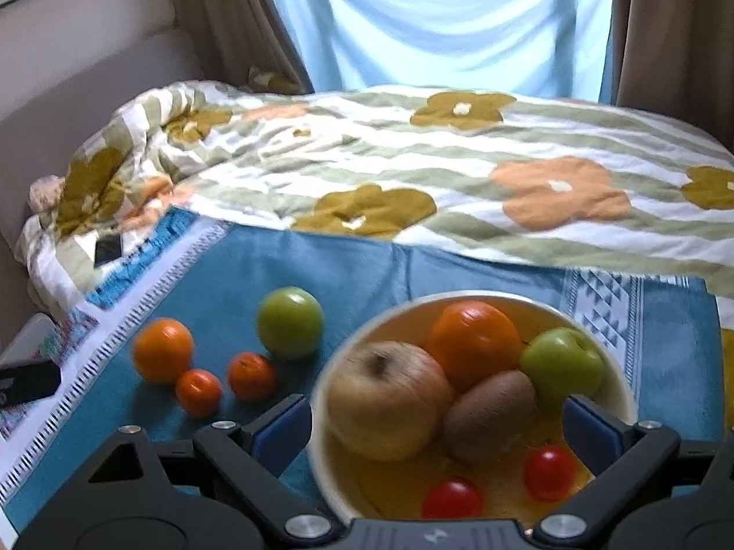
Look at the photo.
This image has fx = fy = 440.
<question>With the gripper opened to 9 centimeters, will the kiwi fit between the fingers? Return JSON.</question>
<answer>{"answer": true}</answer>
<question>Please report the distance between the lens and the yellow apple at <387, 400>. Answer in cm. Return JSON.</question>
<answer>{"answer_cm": 22.9}</answer>
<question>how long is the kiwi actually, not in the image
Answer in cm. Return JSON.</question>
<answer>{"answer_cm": 6.0}</answer>
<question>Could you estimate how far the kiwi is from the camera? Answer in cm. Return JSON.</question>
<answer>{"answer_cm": 23.8}</answer>
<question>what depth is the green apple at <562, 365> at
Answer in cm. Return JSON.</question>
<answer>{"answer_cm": 25.6}</answer>
